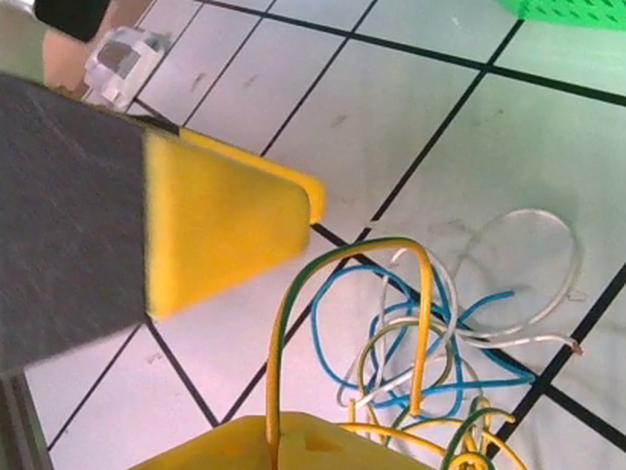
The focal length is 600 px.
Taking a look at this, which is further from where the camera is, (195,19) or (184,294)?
(195,19)

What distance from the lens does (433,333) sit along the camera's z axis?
0.228 metres

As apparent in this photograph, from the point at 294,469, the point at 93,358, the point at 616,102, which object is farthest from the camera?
the point at 93,358

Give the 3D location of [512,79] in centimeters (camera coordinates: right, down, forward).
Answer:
(8.3, -6.5, 25.7)

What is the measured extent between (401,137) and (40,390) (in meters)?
0.278

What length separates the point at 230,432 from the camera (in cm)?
8.3

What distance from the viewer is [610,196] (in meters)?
0.210

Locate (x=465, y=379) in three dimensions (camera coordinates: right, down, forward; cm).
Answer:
(5.2, 4.9, 21.1)

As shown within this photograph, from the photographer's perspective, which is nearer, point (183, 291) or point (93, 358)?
point (183, 291)

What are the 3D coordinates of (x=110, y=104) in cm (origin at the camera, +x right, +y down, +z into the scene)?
(-17.4, -11.2, 49.9)

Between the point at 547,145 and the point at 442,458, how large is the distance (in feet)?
0.398

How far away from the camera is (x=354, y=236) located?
27.2 cm

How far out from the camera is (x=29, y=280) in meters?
0.107

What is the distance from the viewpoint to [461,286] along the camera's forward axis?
229 mm

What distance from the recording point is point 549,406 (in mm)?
192

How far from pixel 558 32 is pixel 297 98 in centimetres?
14.3

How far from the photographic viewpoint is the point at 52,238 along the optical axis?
0.349ft

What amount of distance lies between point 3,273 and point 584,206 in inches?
7.30

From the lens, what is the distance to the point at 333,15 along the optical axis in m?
0.361

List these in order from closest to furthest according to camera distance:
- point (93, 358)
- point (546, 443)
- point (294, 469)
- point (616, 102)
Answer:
point (294, 469)
point (546, 443)
point (616, 102)
point (93, 358)

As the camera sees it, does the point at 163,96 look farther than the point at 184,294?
Yes

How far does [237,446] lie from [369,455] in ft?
0.057

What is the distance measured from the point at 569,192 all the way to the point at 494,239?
0.099 ft
